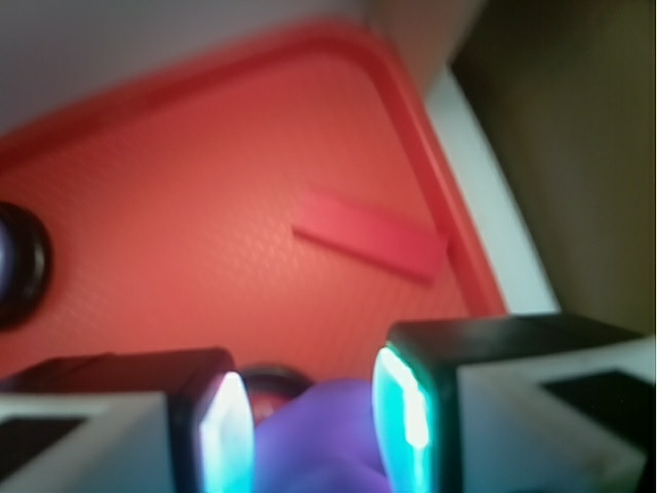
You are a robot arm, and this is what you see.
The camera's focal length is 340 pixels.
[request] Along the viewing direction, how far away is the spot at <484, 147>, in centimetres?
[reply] 22.5 cm
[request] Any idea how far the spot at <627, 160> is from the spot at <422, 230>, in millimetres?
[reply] 110 mm
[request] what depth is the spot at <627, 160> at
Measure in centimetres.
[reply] 15.5 cm
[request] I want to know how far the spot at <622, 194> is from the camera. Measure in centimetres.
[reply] 16.3 cm
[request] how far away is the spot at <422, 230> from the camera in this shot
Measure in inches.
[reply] 7.8 in
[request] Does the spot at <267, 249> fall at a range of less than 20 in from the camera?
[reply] Yes
